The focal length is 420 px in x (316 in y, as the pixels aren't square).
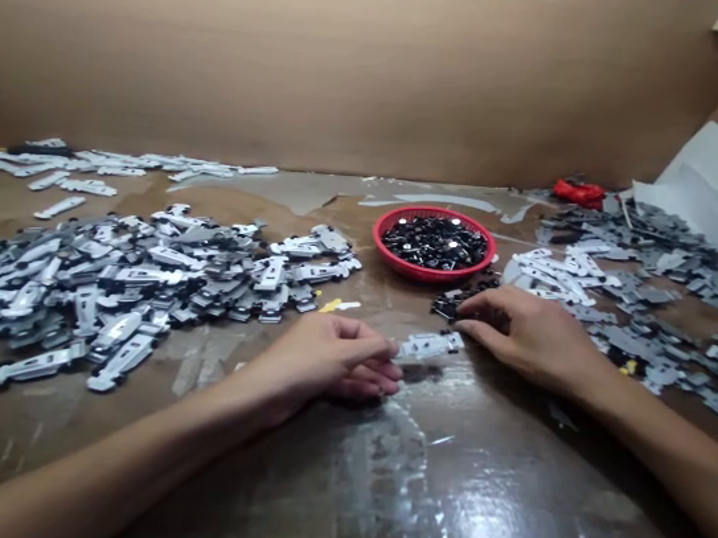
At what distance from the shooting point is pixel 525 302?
0.37m

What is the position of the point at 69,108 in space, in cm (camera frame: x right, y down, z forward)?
(-44.2, -32.3, 59.9)

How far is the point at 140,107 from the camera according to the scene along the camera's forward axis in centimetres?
57.9

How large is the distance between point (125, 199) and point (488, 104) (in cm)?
51.9

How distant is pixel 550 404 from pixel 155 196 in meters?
0.55

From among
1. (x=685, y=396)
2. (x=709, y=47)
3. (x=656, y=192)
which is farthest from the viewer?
(x=656, y=192)

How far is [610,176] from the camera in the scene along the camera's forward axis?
654 millimetres

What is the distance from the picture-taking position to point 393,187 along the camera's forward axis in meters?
0.65

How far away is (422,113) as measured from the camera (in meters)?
0.53

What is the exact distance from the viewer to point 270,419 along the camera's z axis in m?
0.30

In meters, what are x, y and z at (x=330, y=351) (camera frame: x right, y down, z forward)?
(-0.019, 0.071, 0.305)

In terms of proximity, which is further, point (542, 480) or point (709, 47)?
point (709, 47)

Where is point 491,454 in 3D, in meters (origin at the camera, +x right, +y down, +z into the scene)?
(0.098, 0.174, 0.344)

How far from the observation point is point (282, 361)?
0.30 metres

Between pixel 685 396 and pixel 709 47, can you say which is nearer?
pixel 685 396

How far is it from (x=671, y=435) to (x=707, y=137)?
56.5 cm

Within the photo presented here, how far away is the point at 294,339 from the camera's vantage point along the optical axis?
32.2 cm

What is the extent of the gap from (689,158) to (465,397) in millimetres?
594

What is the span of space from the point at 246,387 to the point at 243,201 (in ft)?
1.24

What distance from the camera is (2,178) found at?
562mm

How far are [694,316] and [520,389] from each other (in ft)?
0.89

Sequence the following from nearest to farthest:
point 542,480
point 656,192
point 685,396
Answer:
1. point 542,480
2. point 685,396
3. point 656,192
